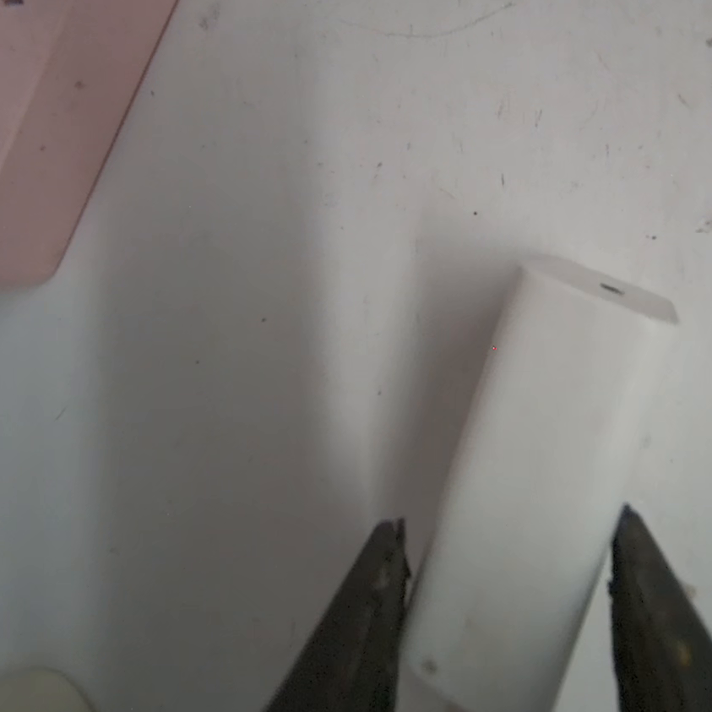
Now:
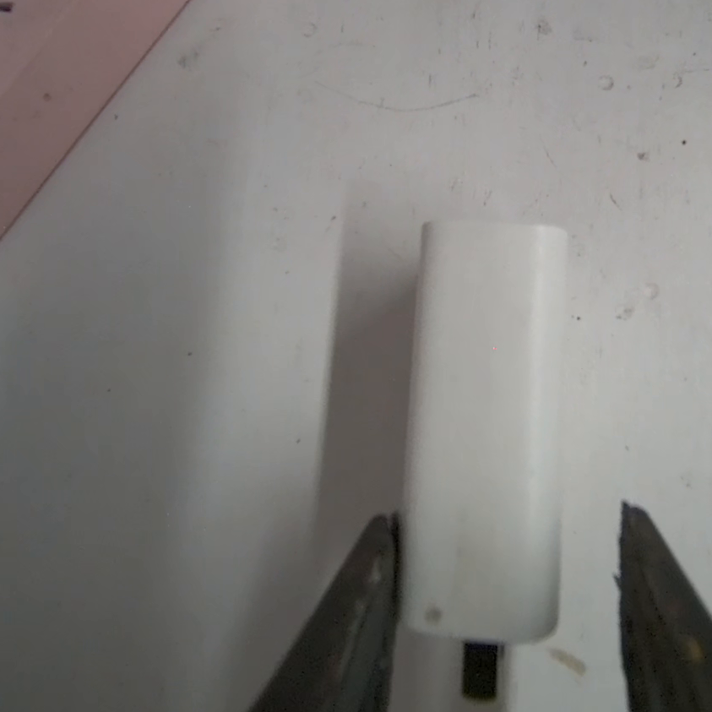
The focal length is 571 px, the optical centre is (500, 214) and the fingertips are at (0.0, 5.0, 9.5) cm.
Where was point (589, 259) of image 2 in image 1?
[659, 171]
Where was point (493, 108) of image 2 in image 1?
[532, 16]
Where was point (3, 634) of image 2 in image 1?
[149, 582]
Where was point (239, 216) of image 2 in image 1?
[287, 177]
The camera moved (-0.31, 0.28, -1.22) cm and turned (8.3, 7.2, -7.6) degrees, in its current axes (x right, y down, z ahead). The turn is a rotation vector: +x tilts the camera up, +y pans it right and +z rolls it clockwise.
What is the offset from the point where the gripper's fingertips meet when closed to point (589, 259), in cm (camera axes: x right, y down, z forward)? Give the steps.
Match in image 1: (659, 171)
Lens distortion: small, but non-square pixels can throw off triangulation
Depth by eye: about 13.8 cm
Right of the camera = (x - centre x) * depth / focal length = (589 - 500) * 13.8 / 571 = 2.2 cm
Down from the camera = (y - centre y) * depth / focal length = (259 - 214) * 13.8 / 571 = 1.1 cm
Offset = (right, down, depth) - fingertips = (2.2, 1.1, 13.8) - (0.0, 5.0, 9.5) = (2.2, -3.9, 4.3) cm
Between the fingers? no
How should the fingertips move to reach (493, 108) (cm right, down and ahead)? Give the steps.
Match in image 1: (532, 16)
Lens distortion: small, but non-square pixels can throw off triangulation
Depth by eye: about 14.7 cm
Right of the camera = (x - centre x) * depth / focal length = (493 - 500) * 14.7 / 571 = -0.2 cm
Down from the camera = (y - centre y) * depth / focal length = (108 - 214) * 14.7 / 571 = -2.7 cm
Offset = (right, down, depth) - fingertips = (-0.2, -2.7, 14.7) - (0.0, 5.0, 9.5) = (-0.2, -7.7, 5.2) cm
Between the fingers? no
